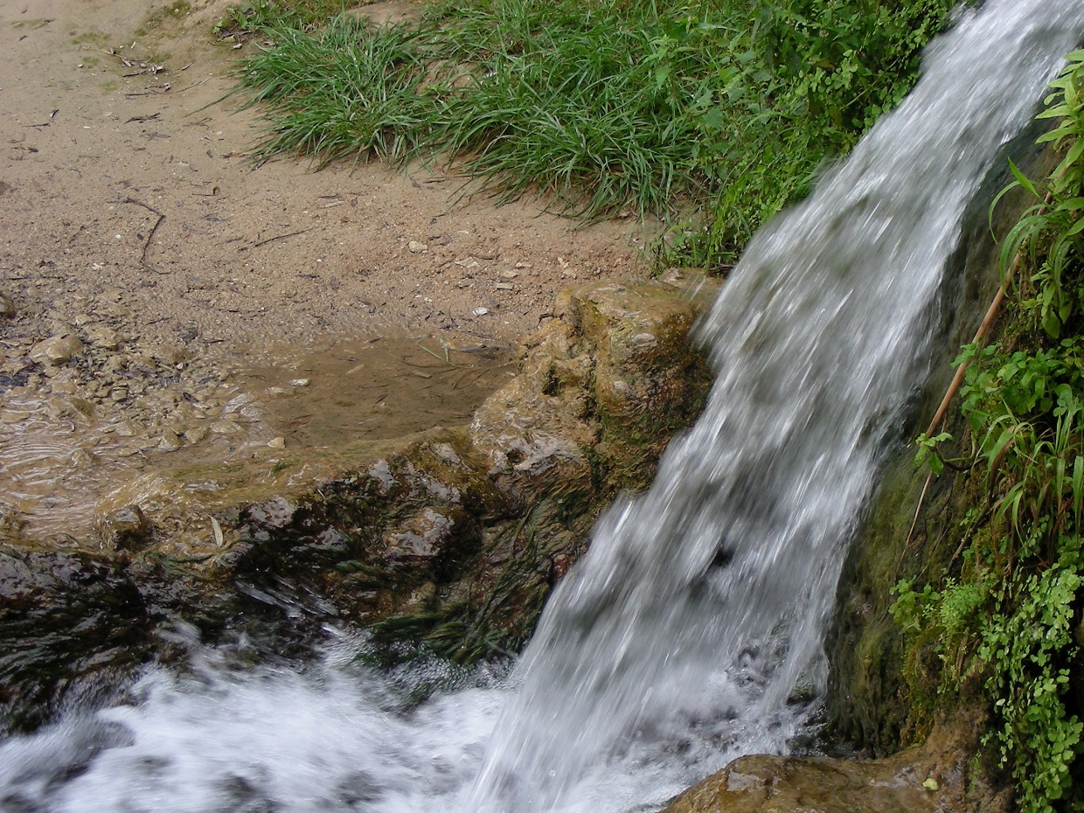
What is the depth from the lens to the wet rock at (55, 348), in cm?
350.0
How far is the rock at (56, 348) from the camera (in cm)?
350.0
